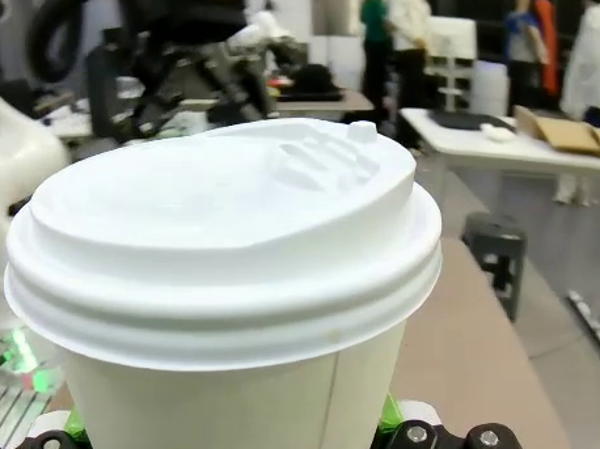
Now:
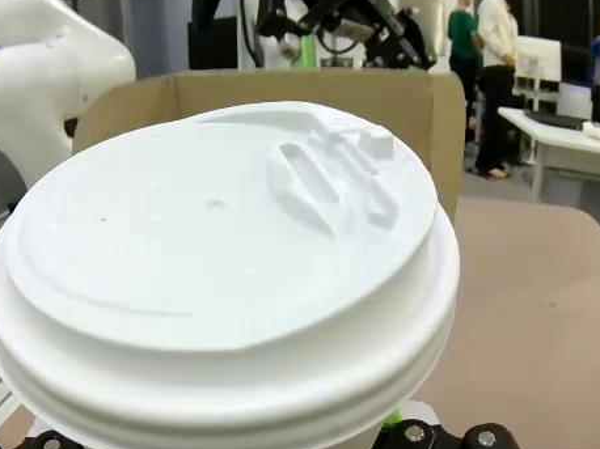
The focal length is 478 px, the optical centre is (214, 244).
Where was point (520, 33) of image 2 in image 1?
[433, 13]
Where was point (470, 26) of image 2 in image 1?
[382, 11]
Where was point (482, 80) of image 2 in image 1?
[396, 61]
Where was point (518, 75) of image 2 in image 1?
[431, 55]
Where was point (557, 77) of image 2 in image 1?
[471, 55]
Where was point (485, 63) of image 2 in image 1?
[396, 47]
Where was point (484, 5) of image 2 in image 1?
out of view
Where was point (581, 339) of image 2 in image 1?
[423, 374]
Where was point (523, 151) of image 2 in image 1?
hidden
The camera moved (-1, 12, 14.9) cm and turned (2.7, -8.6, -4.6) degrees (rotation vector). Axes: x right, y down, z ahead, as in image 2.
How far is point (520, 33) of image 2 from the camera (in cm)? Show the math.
Match in image 1: (433, 13)
Lens distortion: too large to triangulate
Estimated depth: about 443.4 cm
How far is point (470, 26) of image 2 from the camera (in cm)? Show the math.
Match in image 1: (382, 11)
Lens distortion: too large to triangulate
Estimated depth: about 345.8 cm
